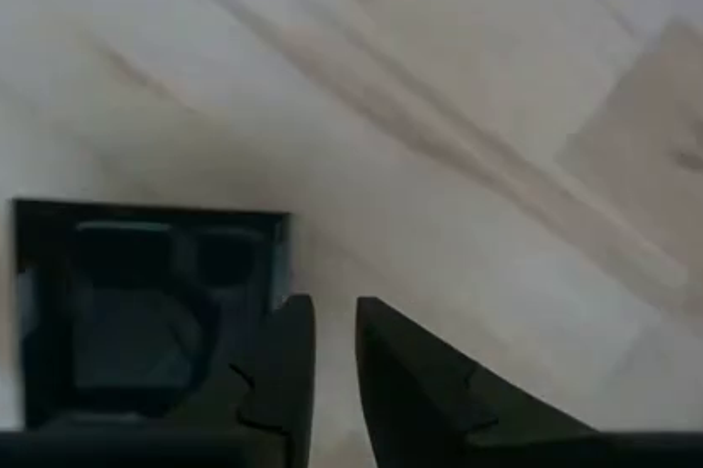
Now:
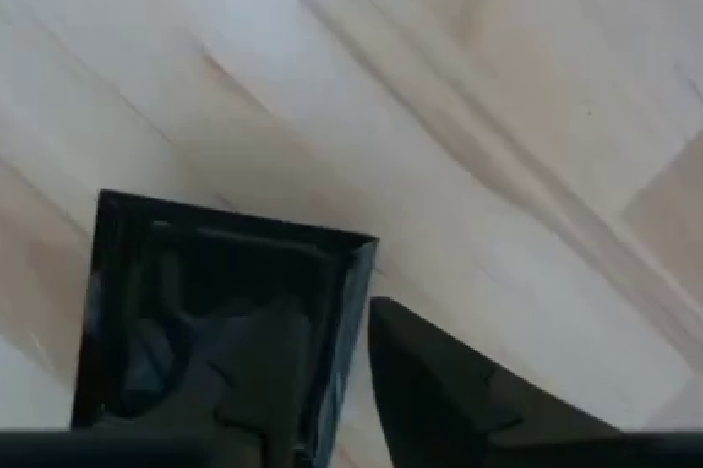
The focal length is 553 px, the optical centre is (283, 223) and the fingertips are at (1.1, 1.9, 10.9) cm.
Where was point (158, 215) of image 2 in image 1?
[79, 217]
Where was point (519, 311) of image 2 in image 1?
[460, 268]
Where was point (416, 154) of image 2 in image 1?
[332, 123]
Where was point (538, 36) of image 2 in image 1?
out of view
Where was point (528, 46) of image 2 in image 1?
out of view
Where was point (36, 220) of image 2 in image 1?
out of view
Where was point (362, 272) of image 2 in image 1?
[288, 244]
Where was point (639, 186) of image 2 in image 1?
[573, 130]
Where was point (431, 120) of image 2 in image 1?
[347, 88]
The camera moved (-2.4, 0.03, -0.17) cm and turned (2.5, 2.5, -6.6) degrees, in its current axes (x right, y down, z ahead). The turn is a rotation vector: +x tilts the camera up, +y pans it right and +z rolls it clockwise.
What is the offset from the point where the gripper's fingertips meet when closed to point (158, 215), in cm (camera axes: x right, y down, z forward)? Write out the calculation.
Same point in image 1: (79, 217)
Lens distortion: small
Corrected for the turn = (79, 217) rotated by (-2.5, -2.5, 6.6) degrees = (52, 216)
Disparity in x = 52 − 158 = -106 px
Pixels from centre = 52 − 283 = -231 px
Depth = (focal length × move right − pixels from centre × move ahead) / disparity = (553 × (-2.4) − (-231) × (-0.17)) / (-106) = (-1327.2 − 39.27) / (-106) = -1366.47 / (-106) = 12.9 cm
Right of the camera = (x − centre x) × depth / focal length = (158 − 283) × 12.9 / 553 = -2.9 cm
Down from the camera = (y − centre y) × depth / focal length = (215 − 223) × 12.9 / 553 = -0.2 cm
Offset = (right, down, depth) − fingertips = (-2.9, -0.2, 12.9) − (1.1, 1.9, 10.9) = (-4.0, -2.1, 2.0) cm
Between the fingers? no
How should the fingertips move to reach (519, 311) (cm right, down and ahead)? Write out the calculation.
Same point in image 1: (460, 268)
Lens distortion: small
Corrected for the turn = (460, 268) rotated by (-2.5, -2.5, 6.6) degrees = (427, 310)
Disparity in x = 427 − 519 = -92 px
Pixels from centre = 427 − 283 = 144 px
Depth = (focal length × move right − pixels from centre × move ahead) / disparity = (553 × (-2.4) − 144 × (-0.17)) / (-92) = (-1327.2 − (-24.48)) / (-92) = -1302.72 / (-92) = 14.2 cm
Right of the camera = (x − centre x) × depth / focal length = (519 − 283) × 14.2 / 553 = 6.1 cm
Down from the camera = (y − centre y) × depth / focal length = (311 − 223) × 14.2 / 553 = 2.3 cm
Offset = (right, down, depth) − fingertips = (6.1, 2.3, 14.2) − (1.1, 1.9, 10.9) = (5.0, 0.4, 3.3) cm
Between the fingers? no
